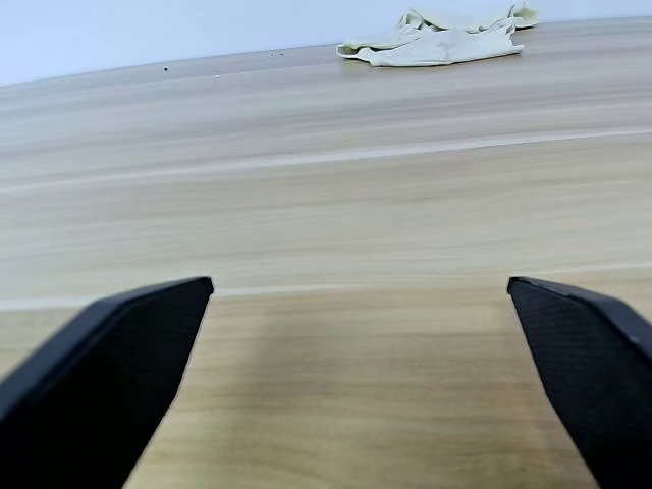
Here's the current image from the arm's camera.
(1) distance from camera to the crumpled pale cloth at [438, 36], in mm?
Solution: It's roughly 404 mm from the lens.
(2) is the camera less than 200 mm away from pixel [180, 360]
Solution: yep
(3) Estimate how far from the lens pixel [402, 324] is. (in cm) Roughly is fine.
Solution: It's roughly 12 cm from the lens.
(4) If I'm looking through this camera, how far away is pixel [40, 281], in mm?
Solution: The depth is 161 mm.
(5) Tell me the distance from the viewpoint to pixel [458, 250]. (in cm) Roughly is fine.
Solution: That's 14 cm.
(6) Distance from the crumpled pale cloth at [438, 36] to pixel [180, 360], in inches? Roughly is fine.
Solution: About 19 in, straight-line.
